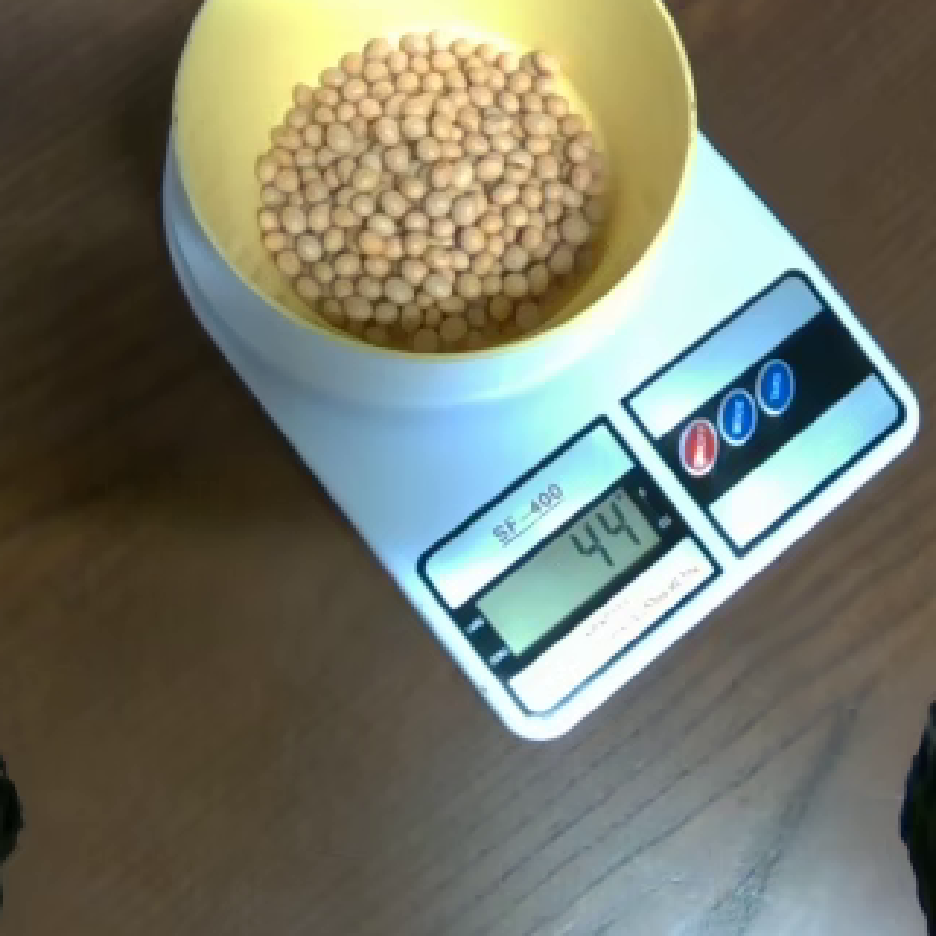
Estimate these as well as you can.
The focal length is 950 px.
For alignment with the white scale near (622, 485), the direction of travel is right.
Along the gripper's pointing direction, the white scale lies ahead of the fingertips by 16 cm.
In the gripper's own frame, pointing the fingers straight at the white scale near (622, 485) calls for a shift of 5 cm right and 6 cm down.
